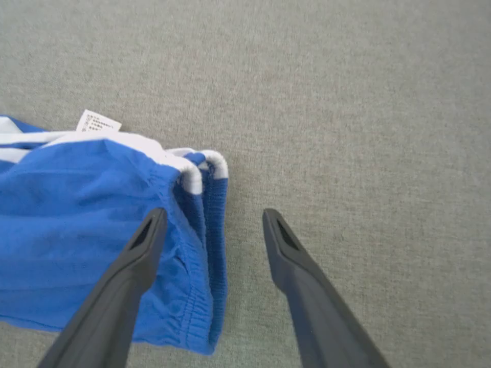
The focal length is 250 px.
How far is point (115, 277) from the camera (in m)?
0.07
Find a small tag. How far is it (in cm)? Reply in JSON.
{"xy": [94, 121], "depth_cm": 17.6}
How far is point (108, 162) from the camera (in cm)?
15.0
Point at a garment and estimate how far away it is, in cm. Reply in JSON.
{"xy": [21, 201], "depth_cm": 15.4}
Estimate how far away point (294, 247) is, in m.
0.09
